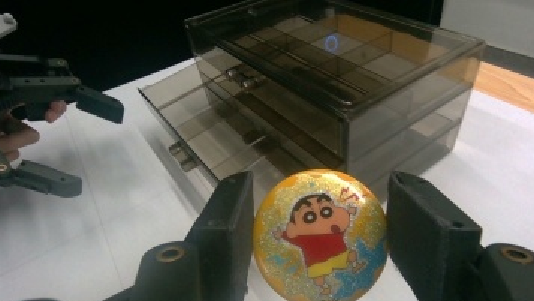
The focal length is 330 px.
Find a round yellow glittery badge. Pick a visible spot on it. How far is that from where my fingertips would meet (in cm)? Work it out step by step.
Where the fingertips would meet: pixel (318, 198), depth ≈ 11.2 cm
Round yellow glittery badge: pixel (320, 247), depth ≈ 8.7 cm
Forward = object depth − fingertip depth = 8.7 − 11.2 = -2.5 cm
Right of the fingertips ≈ -0.1 cm
Down from the fingertips ≈ 1.2 cm
Total distance = √(forward² + right² + down²) = √((-2.5)² + (-0.1)² + 1.2²) = 2.8 cm
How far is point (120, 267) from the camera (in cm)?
25.1
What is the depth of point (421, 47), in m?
0.253
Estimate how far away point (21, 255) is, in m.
0.269
